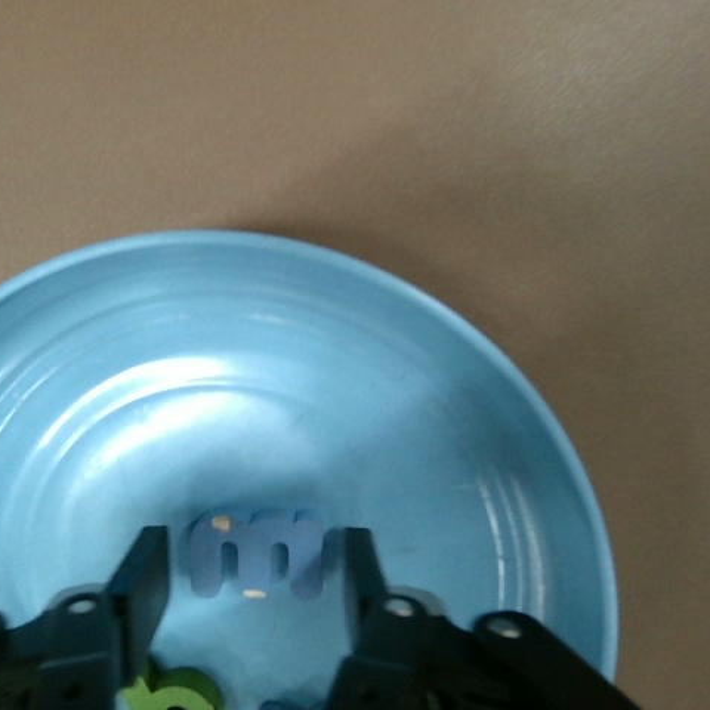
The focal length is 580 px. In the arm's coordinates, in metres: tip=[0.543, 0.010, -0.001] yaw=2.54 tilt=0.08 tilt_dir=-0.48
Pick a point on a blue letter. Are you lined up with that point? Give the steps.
Blue letter: pixel (258, 552)
Where the gripper would land: (254, 578)
Gap right in the picture ≈ 0.003 m
Gap up in the picture ≈ 0.010 m
Picture right, in the arm's axes = (cos(yaw), sin(yaw)) = (cos(2.54), sin(2.54)) = (-0.824, 0.566)
Picture up, in the arm's axes = (-sin(yaw), cos(yaw)) = (-0.566, -0.824)
Move = gap right × picture right + gap up × picture up = 0.003 × (-0.824, 0.566) + 0.010 × (-0.566, -0.824) = (-0.008, -0.007) m
New position = tip + move = (0.543, 0.010) + (-0.008, -0.007) = (0.535, 0.003) m
Length of the move = √((-0.008)² + (-0.007)²) = 0.011 m
Lined up (within 0.02 m)? 0.011 < 0.02, so yes
